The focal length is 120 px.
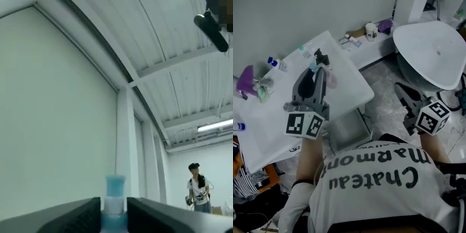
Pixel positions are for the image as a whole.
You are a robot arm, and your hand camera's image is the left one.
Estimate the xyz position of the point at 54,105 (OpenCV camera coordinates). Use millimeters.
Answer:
(-427, -89, 751)

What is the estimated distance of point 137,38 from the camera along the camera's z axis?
4.936 feet

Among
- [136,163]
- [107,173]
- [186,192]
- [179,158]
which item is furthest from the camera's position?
[179,158]

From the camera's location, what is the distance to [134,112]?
2.241m

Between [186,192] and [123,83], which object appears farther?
[186,192]

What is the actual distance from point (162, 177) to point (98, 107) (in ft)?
7.375

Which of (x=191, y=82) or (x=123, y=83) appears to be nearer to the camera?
(x=123, y=83)

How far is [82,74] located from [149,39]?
42.42 inches

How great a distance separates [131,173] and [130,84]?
1.368 meters

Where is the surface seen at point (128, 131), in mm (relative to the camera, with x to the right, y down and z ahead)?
(137, 169, 1316)

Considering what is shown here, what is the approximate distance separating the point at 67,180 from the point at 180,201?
3.780m

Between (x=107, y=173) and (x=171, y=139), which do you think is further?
(x=171, y=139)

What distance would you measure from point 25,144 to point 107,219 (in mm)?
627

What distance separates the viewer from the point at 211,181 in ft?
8.557

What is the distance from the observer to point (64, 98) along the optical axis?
85.7 centimetres

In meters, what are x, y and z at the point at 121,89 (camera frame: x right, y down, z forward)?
(0.076, -0.409, 1.806)

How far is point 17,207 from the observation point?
0.319m

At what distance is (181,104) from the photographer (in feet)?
8.128

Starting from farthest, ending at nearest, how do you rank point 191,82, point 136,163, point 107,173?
point 191,82, point 136,163, point 107,173

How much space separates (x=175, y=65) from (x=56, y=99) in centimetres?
163.9

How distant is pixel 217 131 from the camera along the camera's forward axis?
3.080m

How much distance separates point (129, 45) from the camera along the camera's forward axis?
5.184 feet

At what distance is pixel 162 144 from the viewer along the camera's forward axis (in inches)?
122.70
